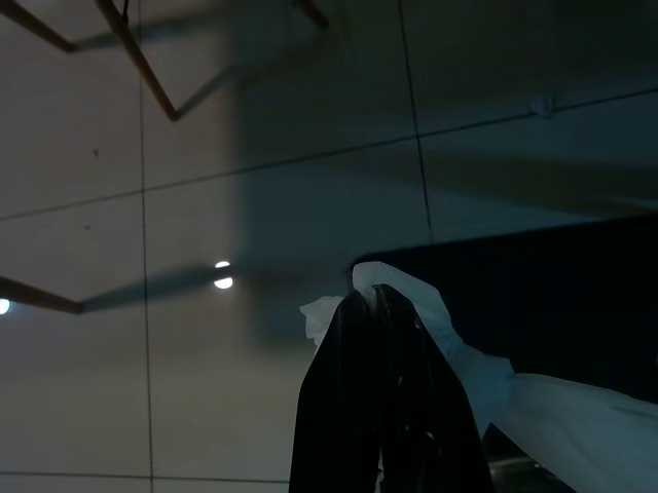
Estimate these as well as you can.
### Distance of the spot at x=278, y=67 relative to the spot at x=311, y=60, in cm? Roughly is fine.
7 cm

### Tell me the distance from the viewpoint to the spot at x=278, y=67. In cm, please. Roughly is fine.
85 cm

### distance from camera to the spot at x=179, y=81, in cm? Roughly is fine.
89 cm

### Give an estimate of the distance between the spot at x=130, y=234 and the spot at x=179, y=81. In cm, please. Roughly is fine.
35 cm

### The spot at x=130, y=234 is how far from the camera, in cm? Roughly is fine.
89 cm

